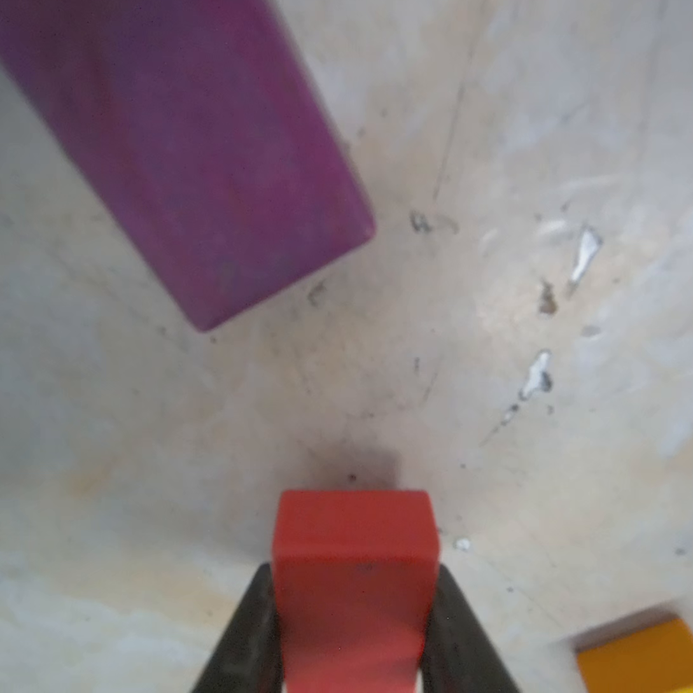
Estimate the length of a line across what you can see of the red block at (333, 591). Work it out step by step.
Physical span: about 2.7 cm
Edge pixels: (275, 591), (433, 591)
Span in the image = 433 - 275 = 158 px
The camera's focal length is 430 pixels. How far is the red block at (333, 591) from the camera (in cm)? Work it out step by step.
Depth = focal length * physical span / span in the image = 430 * 2.7 / 158 = 7.3 cm
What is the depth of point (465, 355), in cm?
7.4
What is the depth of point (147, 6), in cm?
4.4
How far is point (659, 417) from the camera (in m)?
0.08
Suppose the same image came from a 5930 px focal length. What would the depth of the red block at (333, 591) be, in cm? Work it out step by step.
Depth = focal length * physical span / span in the image = 5930 * 2.7 / 158 = 101.3 cm
